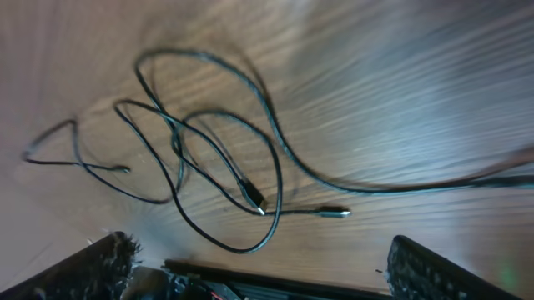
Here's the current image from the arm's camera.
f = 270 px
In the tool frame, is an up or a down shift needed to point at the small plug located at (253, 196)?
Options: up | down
down
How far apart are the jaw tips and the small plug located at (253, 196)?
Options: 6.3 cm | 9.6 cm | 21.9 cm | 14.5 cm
21.9 cm
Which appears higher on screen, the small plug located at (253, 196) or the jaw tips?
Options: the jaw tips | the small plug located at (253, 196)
the small plug located at (253, 196)
